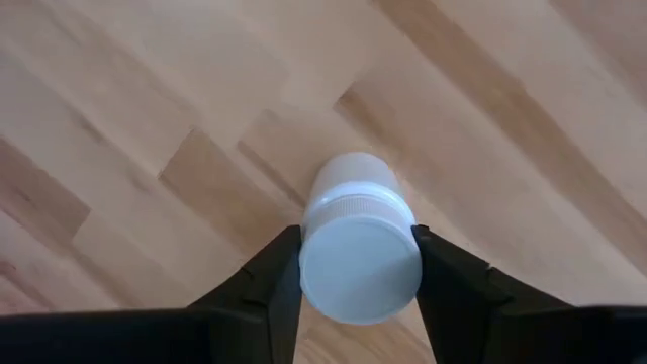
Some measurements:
In this photo, of the spot at pixel (x=106, y=24) and the white pill bottle near (x=356, y=252), the one closer to the camera is the white pill bottle near (x=356, y=252).
In this photo, of the spot at pixel (x=268, y=43) and the spot at pixel (x=530, y=295), the one closer to the camera is the spot at pixel (x=530, y=295).
The camera sees the spot at pixel (x=309, y=53) at a depth of 14.4 cm.
The range from the camera to the spot at pixel (x=485, y=166) is 14.8 cm.
The camera's distance to the spot at pixel (x=235, y=53) comes out to 14.9 cm.
Seen from the camera, the spot at pixel (x=203, y=108) lies at a depth of 15.9 cm.
The straight-line distance between the spot at pixel (x=309, y=53) and the white pill bottle near (x=356, y=252) is 9.5 cm.
